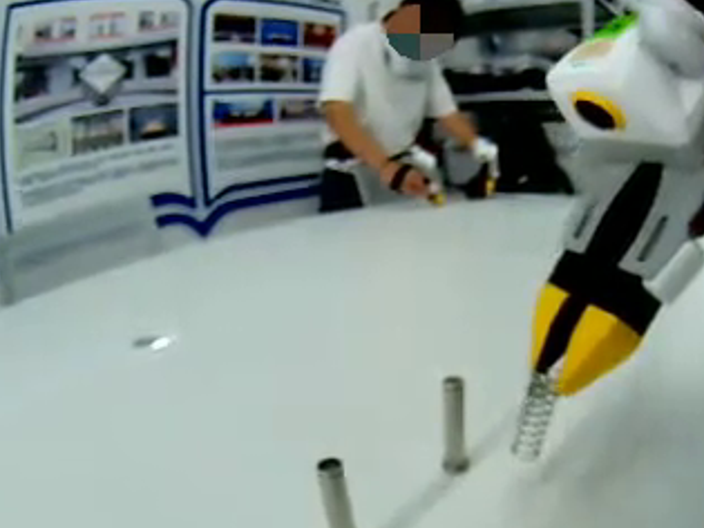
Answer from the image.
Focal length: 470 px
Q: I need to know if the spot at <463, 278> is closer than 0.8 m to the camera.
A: yes
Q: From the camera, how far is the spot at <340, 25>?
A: Depth: 2.70 m.
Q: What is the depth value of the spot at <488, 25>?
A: That's 2.53 m.
